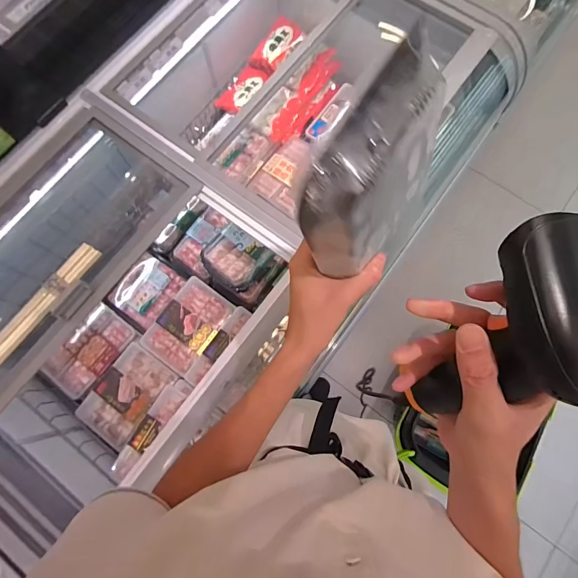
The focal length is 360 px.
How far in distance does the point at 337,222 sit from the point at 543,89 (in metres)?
2.14

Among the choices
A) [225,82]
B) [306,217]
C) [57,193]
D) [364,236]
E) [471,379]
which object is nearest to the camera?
[471,379]

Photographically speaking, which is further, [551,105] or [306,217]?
[551,105]

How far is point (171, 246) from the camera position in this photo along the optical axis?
106.5 cm

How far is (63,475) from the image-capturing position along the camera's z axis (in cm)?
75.7

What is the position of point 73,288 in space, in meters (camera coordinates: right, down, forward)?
(-0.406, -0.002, 0.678)

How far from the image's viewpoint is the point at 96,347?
100.0cm

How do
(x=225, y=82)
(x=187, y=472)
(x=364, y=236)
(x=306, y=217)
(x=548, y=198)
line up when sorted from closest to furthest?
(x=306, y=217) → (x=364, y=236) → (x=187, y=472) → (x=225, y=82) → (x=548, y=198)

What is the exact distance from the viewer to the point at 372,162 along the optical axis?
0.23 meters

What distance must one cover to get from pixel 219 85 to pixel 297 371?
3.420ft

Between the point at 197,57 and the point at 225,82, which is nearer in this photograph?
the point at 197,57

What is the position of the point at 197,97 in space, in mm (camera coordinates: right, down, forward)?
(-267, -560, 1053)

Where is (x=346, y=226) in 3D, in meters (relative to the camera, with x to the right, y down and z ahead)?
(0.040, -0.044, 0.254)

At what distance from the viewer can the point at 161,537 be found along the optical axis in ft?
0.79

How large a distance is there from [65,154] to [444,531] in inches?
37.01

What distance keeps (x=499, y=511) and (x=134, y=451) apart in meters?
0.78

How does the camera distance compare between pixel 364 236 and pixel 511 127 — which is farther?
pixel 511 127

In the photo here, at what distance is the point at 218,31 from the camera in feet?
3.24

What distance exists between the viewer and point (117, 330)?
39.82 inches

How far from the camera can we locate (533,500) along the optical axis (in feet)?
4.91

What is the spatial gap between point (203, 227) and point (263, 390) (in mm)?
802

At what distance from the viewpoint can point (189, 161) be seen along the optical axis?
765 millimetres

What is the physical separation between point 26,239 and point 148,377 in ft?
1.43
